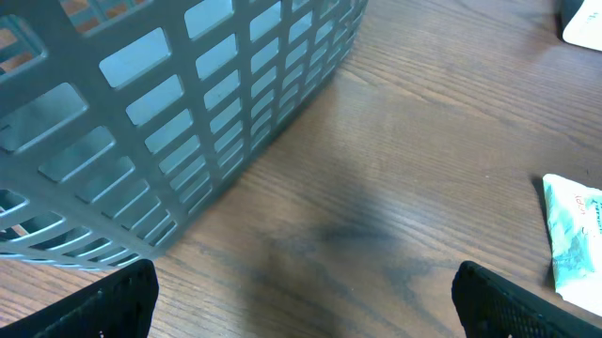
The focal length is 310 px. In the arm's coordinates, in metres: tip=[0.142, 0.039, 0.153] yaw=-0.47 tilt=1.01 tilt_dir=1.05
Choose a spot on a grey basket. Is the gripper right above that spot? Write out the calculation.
Grey basket: pixel (111, 159)
Where the gripper would land: (286, 323)
Offset right in the image ≈ -0.078 m
Offset up in the image ≈ 0.048 m
Image right, in the arm's axes = (cos(yaw), sin(yaw)) = (cos(-0.47), sin(-0.47)) = (0.892, -0.453)
Image up, in the arm's axes = (-sin(yaw), cos(yaw)) = (0.453, 0.892)
Move = offset right · image right + offset up · image up = -0.078 · (0.892, -0.453) + 0.048 · (0.453, 0.892) = (-0.048, 0.078) m
New position = tip + move = (0.142, 0.039) + (-0.048, 0.078) = (0.094, 0.117) m
Distance to move = √((-0.048)² + 0.078²) = 0.092 m
Lined up (within 0.02 m)? 0.092 ≥ 0.02, so no
